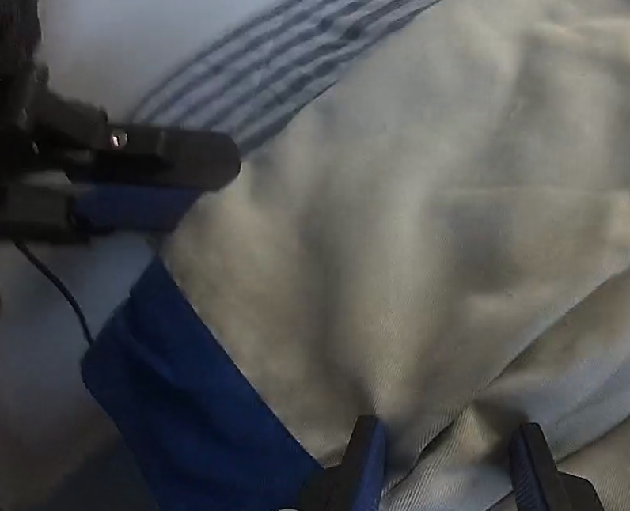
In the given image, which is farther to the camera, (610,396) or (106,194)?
(106,194)

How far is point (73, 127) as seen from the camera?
126mm

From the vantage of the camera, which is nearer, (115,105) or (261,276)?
(261,276)

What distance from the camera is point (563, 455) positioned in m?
0.114

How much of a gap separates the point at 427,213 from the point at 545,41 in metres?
0.105

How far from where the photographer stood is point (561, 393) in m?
0.106

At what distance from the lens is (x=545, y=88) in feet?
0.550

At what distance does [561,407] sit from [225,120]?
0.699ft

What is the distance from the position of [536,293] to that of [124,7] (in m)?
0.287

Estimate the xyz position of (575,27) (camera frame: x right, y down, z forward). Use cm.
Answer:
(11.2, -10.9, 18.4)

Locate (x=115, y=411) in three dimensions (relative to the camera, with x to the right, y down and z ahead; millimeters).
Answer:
(-75, 53, 160)

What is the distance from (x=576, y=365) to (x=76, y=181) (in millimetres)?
158

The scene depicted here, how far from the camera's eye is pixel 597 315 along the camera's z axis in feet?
0.370

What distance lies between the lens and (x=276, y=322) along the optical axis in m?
0.157

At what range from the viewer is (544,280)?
0.405 feet

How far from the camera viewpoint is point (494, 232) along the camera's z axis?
141mm

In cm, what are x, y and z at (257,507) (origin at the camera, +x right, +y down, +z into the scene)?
(-2.0, 7.0, 12.6)

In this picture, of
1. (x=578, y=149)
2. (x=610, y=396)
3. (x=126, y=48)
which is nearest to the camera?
(x=610, y=396)

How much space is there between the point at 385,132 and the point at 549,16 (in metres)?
0.109

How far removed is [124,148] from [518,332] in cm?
12.7

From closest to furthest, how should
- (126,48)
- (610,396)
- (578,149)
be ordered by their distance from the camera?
(610,396) → (578,149) → (126,48)

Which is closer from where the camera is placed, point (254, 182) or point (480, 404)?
point (480, 404)

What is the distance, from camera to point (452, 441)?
110mm
